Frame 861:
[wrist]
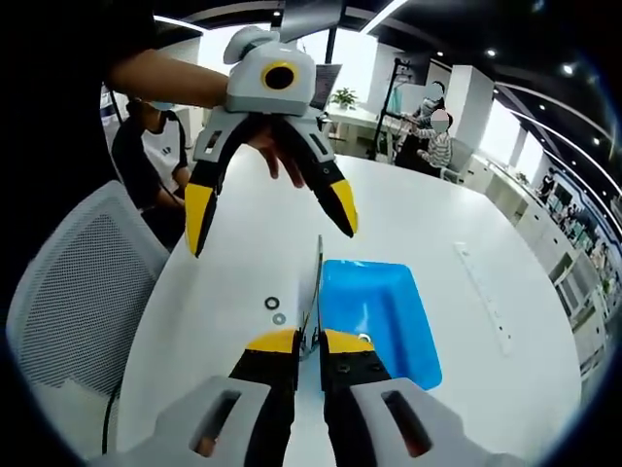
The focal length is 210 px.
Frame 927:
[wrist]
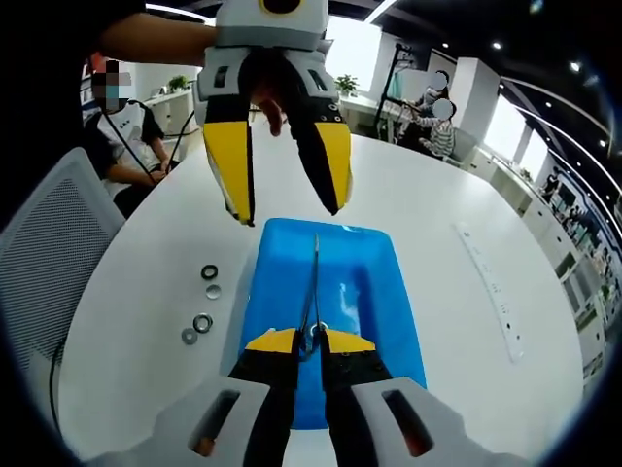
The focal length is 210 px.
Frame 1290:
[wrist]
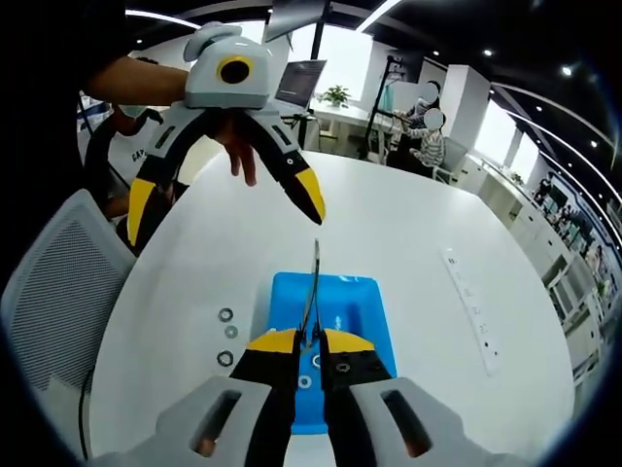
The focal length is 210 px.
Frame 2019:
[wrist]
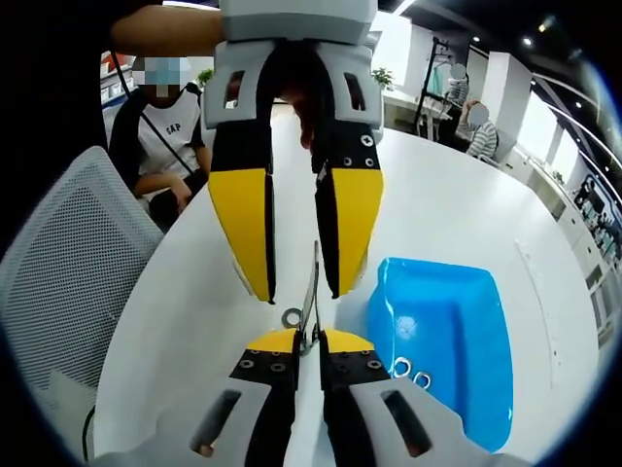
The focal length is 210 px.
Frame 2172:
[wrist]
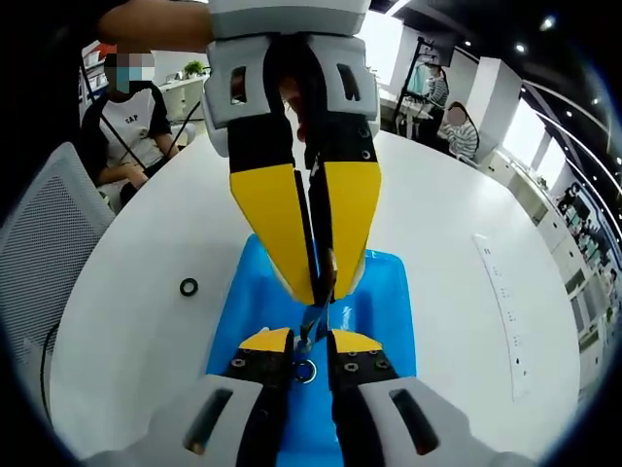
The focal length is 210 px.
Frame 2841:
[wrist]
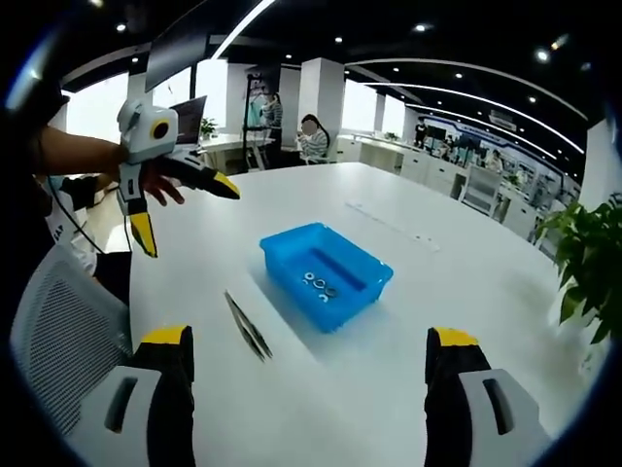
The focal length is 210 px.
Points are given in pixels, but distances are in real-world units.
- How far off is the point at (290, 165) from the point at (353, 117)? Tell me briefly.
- That's roughly 350.0 centimetres.
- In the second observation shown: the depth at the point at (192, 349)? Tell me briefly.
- Around 13.6 centimetres.
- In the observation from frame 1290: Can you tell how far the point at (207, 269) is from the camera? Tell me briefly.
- Roughly 26.8 centimetres from the viewpoint.
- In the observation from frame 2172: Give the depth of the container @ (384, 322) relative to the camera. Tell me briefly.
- Looks like 14.8 centimetres.
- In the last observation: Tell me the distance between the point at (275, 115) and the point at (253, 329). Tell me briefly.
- It's about 227.8 centimetres.
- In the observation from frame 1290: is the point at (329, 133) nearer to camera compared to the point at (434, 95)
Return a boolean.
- false
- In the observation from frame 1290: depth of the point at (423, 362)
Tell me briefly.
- The depth is 20.9 centimetres.
